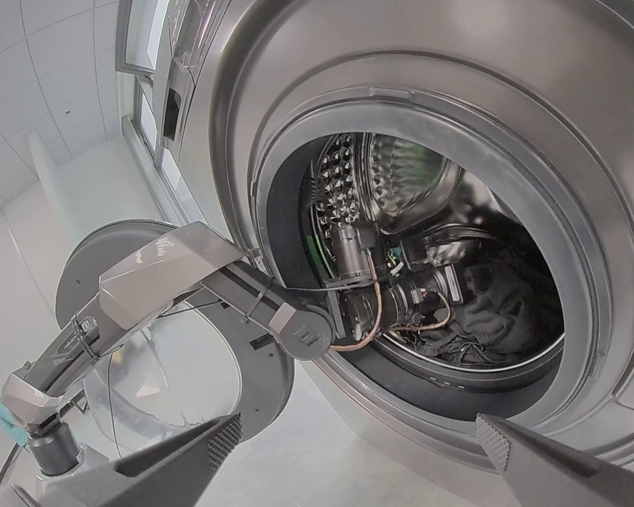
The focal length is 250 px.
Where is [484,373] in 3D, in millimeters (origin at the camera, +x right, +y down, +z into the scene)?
(183, 130, 219)

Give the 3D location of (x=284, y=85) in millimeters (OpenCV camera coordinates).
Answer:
(-23, -106, 148)

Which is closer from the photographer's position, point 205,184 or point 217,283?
point 217,283

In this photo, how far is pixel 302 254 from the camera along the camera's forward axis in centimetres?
32.1

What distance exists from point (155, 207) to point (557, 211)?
3.985 meters

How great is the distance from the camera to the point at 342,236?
9.65 inches

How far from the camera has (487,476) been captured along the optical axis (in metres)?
0.185

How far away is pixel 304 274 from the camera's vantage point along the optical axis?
32.3 centimetres

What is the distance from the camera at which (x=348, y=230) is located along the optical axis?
0.245 m

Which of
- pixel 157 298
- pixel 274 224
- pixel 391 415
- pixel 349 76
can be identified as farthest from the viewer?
pixel 391 415

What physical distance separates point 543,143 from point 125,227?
0.423 metres

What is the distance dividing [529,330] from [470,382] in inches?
3.46

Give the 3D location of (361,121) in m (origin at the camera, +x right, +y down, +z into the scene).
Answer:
(0.020, -0.065, 0.116)

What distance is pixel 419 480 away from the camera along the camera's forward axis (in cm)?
36.4

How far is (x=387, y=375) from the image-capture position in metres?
0.298

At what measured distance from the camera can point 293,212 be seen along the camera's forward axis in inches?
11.03

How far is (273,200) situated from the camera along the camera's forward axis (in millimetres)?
236

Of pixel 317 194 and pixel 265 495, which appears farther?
pixel 265 495

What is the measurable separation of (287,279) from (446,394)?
0.235 metres

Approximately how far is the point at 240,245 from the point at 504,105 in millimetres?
331

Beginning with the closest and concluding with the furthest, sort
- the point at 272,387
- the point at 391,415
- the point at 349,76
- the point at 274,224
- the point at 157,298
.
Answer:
the point at 349,76 → the point at 157,298 → the point at 274,224 → the point at 391,415 → the point at 272,387

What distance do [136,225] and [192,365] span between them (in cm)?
22.3

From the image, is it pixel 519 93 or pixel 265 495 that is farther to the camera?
pixel 265 495
